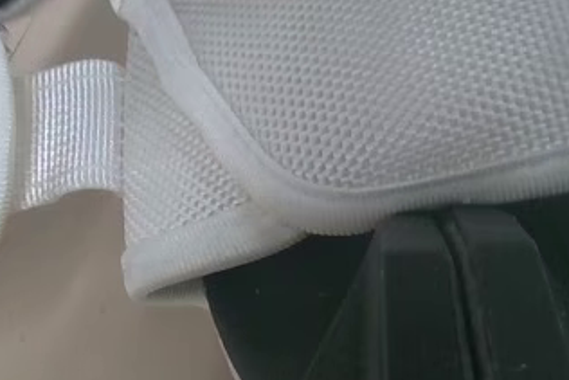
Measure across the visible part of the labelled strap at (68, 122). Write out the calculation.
Real span ≈ 2.6 cm
Endpoints: (67, 194), (69, 64)
Apparent span = √((69 − 67)² + (194 − 64)²) = 130 px
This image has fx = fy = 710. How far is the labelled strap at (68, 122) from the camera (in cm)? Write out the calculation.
Distance = focal length × real span / apparent span = 710 × 2.6 / 130 = 14.2 cm
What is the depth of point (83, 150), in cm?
13.8
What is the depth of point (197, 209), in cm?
11.2
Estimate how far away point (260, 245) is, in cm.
10.5
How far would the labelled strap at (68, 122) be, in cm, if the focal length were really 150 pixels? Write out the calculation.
Distance = focal length × real span / apparent span = 150 × 2.6 / 130 = 3.0 cm
